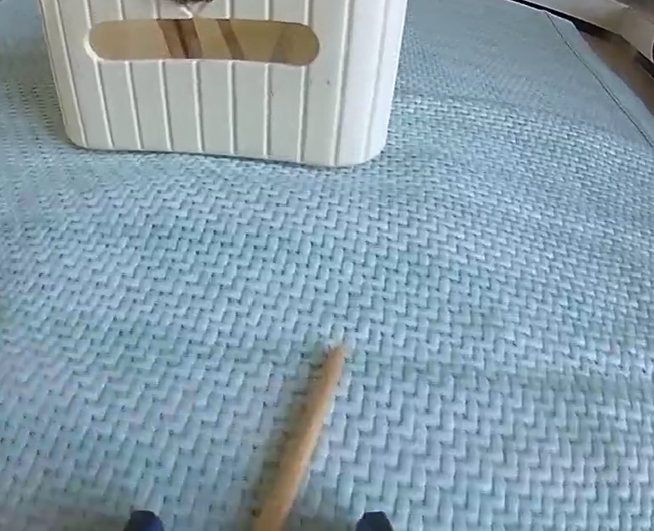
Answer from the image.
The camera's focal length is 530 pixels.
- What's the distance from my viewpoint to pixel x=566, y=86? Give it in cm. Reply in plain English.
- The picture puts pixel x=566, y=86 at a depth of 39.0 cm.
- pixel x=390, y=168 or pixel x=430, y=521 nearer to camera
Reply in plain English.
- Comparing how far pixel x=390, y=168 and pixel x=430, y=521 are from the camera, the nearer is pixel x=430, y=521.
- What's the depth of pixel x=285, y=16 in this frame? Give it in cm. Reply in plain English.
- The z-distance from the camera to pixel x=285, y=16 is 18.6 cm.
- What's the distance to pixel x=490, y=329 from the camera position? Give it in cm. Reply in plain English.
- The camera is separated from pixel x=490, y=329 by 17.4 cm.
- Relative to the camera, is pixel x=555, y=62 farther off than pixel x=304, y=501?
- yes
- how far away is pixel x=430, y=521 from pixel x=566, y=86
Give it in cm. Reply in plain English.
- The real-world distance between pixel x=566, y=86 and pixel x=430, y=521 is approximately 38.9 cm.
